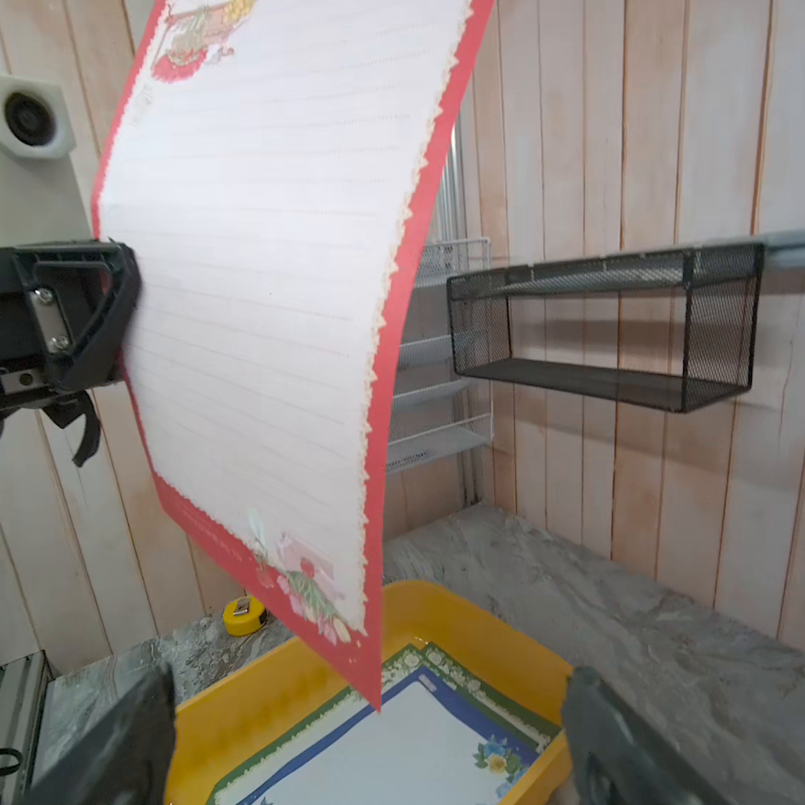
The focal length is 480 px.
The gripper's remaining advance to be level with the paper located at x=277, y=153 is 10.6 cm.
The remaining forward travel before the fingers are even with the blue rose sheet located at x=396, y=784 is 17.5 cm.
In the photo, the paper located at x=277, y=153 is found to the left of the gripper.
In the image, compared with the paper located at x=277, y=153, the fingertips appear lower.
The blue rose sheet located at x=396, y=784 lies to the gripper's right.
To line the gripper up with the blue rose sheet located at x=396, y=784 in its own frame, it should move 1.9 cm right and 34.9 cm down.
